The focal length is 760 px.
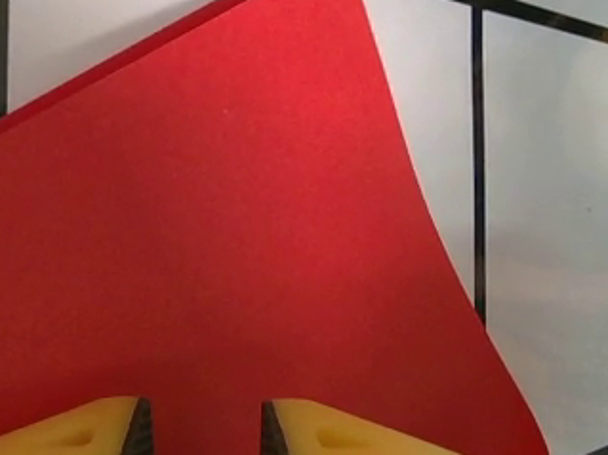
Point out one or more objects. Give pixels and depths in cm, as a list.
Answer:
- red paper [162,212]: 10.1 cm

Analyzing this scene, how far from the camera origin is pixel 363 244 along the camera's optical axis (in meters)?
0.129

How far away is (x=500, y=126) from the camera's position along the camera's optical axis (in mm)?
159

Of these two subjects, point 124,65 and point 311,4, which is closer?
point 124,65

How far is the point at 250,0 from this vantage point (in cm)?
11.0

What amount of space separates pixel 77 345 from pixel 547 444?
0.389 feet

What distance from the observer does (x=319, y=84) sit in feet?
0.395

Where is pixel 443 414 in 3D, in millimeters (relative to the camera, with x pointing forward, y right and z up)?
(146, 25, -34)

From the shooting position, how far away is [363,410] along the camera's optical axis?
131mm

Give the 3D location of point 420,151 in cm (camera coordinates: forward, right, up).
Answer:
(14.1, 2.1, 1.4)

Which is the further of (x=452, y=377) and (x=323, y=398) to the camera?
(x=452, y=377)

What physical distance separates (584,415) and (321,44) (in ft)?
0.373

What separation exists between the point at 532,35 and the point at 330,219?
2.95 inches

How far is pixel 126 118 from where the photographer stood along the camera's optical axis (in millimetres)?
96

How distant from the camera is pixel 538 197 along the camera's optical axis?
170 millimetres

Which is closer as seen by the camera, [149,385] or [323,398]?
[149,385]

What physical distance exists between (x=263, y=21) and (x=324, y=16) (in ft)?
0.043

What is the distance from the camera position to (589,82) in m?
0.185
